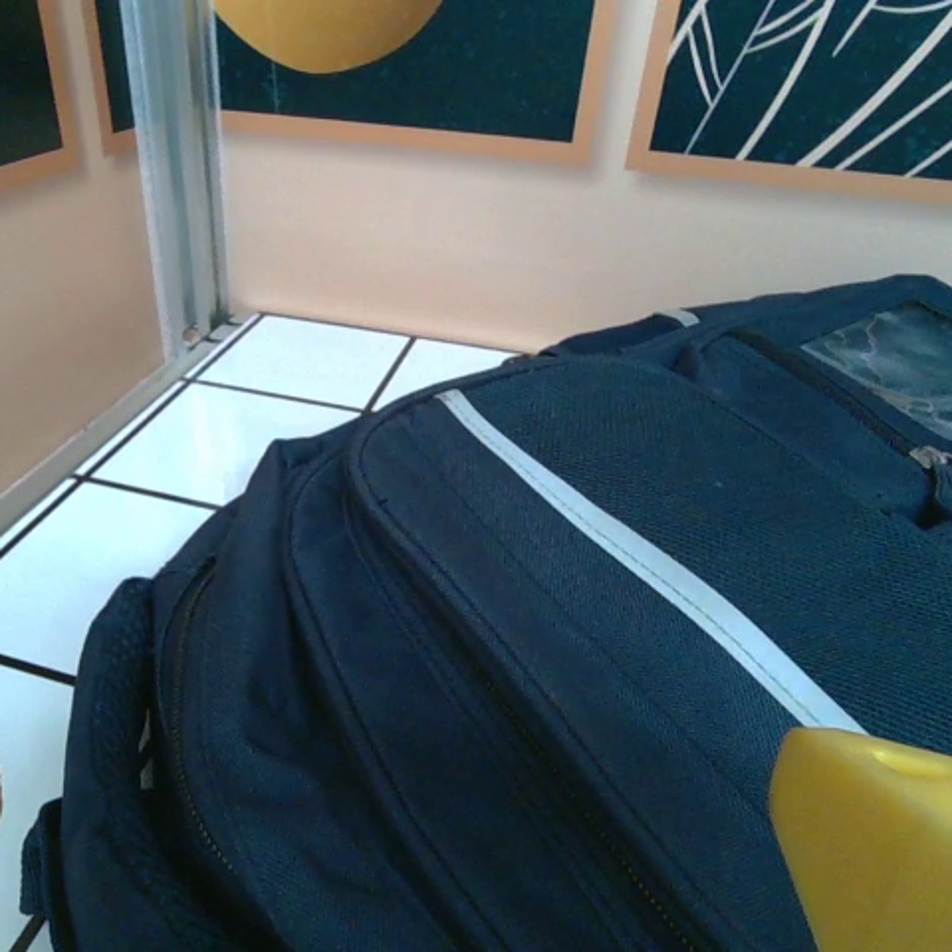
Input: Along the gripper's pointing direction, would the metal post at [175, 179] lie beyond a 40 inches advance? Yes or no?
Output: no
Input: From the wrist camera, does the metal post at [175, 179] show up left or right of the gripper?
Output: left
